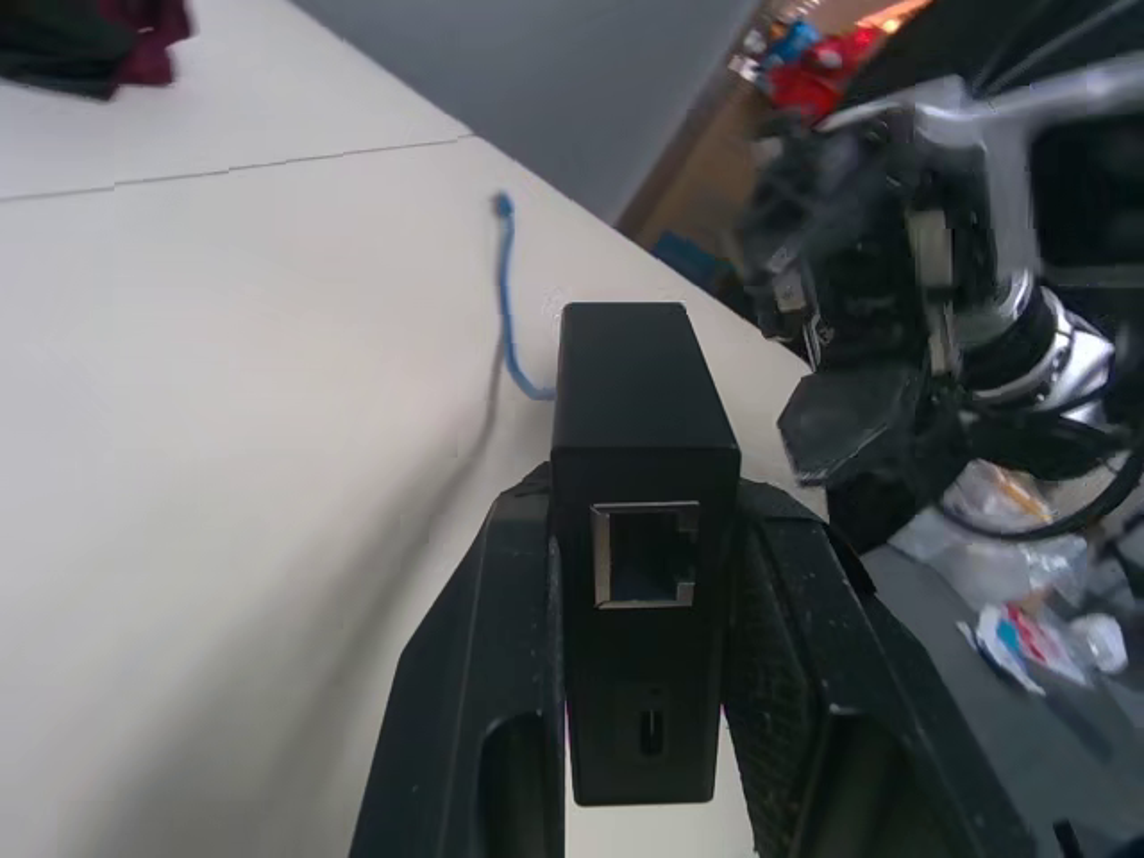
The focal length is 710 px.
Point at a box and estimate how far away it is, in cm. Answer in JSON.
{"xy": [644, 538], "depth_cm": 7.6}
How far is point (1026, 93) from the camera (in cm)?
15.4
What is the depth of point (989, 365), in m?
0.250
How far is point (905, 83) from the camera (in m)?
0.214
